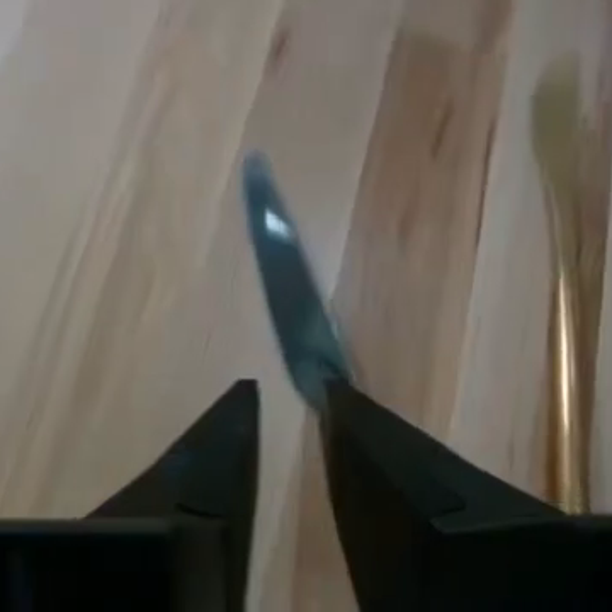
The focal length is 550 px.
[request] Current distance from fingertips to the gold utensil at pixel x=566, y=340?
[reply] 0.119 meters.
[request] Current distance from fingertips to the silver knife at pixel x=283, y=289?
[reply] 0.074 meters.
